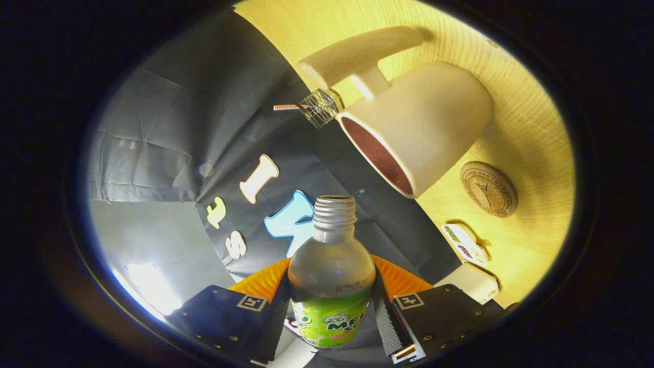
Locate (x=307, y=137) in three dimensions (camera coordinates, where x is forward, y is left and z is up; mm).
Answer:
(738, 110, 281)

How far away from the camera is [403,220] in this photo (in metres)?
0.555

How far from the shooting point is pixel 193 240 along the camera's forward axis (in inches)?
41.49

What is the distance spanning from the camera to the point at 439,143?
66 millimetres

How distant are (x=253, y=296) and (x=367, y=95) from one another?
0.137 meters

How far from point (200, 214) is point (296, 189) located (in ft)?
3.488

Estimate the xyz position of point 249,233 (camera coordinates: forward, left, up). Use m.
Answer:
(0.826, 0.459, -0.273)

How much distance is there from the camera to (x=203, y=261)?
1.003m

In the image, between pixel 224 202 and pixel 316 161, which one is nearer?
pixel 316 161

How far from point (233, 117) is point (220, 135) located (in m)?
0.147

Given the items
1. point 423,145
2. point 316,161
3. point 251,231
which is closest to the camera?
point 423,145

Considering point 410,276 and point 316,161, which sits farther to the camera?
point 316,161

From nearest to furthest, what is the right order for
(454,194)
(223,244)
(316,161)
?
(454,194) → (316,161) → (223,244)

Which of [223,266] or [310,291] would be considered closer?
[310,291]

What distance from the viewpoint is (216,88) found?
481 mm

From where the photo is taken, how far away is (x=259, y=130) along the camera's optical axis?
0.847 metres

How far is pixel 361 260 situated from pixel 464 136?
0.109 m

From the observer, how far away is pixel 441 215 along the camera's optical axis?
0.346 meters

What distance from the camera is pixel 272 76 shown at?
1.945ft

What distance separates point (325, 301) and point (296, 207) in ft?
2.132

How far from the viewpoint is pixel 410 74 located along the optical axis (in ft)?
0.229

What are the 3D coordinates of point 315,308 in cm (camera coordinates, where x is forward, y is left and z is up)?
(9.0, 1.1, -9.6)

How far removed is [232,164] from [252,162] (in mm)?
205
